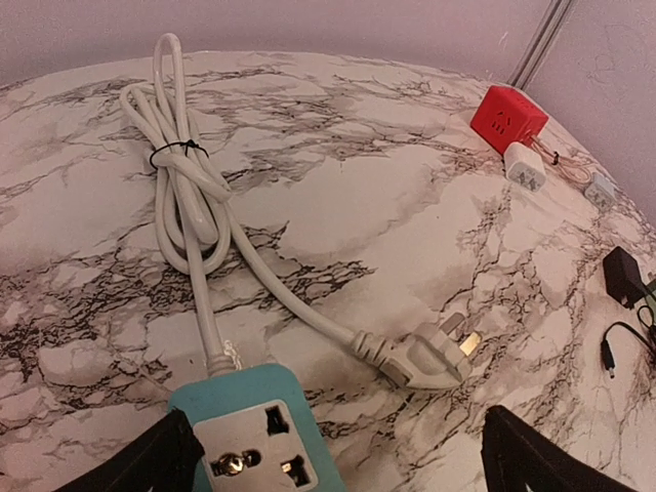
- Is the teal power strip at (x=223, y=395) most distant from the left or right edge of the photo?
= right
- If the picture were reflected across its vertical centre line, is the white plug cube at (x=600, y=192) then to the right or left of the teal power strip?
= left
- A laser rangefinder at the camera fires one pulse that strikes both the teal power strip and the white plug cube at (x=600, y=192). Does the reflection off the teal power strip come back earlier?
= yes
- Which thirds line would the white plug cube at (x=600, y=192) have to cross the centre of the frame to reach: left or right?
= left
- If you scatter-plot the objects' pixel coordinates on matplotlib's default y-up axes without inverting them, which of the white plug cube at (x=600, y=192) or the teal power strip is plotted higher?
= the teal power strip
